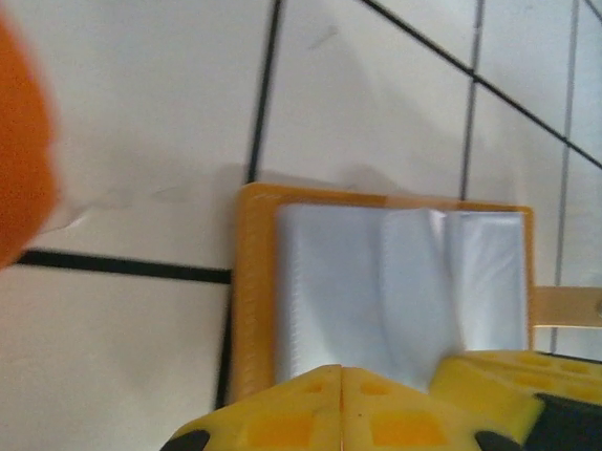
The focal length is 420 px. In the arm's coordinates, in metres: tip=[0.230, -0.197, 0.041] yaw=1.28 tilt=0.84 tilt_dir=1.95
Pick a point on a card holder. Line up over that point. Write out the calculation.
Card holder: pixel (388, 286)
Spot straight below the gripper: (275, 362)
Error right in the picture ≈ 0.043 m
Error up in the picture ≈ 0.018 m
Picture right, in the arm's axes = (cos(yaw), sin(yaw)) = (cos(1.28), sin(1.28)) = (0.287, 0.958)
Picture up, in the arm's axes = (-sin(yaw), cos(yaw)) = (-0.958, 0.287)
Move = error right × picture right + error up × picture up = 0.043 × (0.287, 0.958) + 0.018 × (-0.958, 0.287) = (-0.005, 0.046) m
Target = tip + move = (0.230, -0.197) + (-0.005, 0.046) = (0.225, -0.151) m
Length of the move = √((-0.005)² + 0.046²) = 0.046 m
Lined up before moving (within 0.02 m)? 0.046 ≥ 0.02, so no
